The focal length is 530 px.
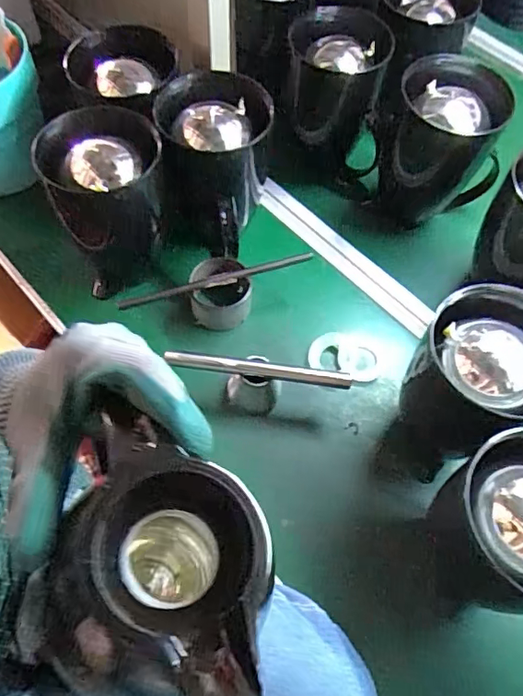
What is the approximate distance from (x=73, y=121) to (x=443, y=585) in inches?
25.01

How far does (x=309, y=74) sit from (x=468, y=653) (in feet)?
2.249

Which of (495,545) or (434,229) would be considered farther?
(434,229)

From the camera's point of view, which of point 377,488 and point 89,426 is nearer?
point 89,426

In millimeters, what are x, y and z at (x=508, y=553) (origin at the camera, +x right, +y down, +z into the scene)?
(190, 158, 406)

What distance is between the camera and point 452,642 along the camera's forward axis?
1.644ft

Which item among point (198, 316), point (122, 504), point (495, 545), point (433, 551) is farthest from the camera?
point (198, 316)

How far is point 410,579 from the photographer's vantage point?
21.11 inches

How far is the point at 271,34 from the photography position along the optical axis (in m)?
0.659

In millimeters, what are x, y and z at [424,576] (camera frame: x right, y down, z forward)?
(166, 232, 534)

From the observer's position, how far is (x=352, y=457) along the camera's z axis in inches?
23.58

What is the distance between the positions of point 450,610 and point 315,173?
639mm

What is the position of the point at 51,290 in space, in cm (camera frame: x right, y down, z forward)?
(-34.4, -9.5, 85.8)

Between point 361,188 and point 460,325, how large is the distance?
14.87 inches

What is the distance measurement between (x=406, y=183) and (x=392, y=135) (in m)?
0.074

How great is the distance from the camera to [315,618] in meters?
0.437

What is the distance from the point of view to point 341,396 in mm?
635

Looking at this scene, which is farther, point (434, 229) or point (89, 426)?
point (434, 229)

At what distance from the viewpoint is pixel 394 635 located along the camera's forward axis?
517 millimetres

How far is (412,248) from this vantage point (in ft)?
2.420

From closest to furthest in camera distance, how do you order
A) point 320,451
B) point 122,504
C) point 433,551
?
point 122,504
point 433,551
point 320,451

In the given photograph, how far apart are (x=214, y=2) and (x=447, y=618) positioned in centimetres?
68.0

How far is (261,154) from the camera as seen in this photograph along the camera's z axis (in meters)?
0.839
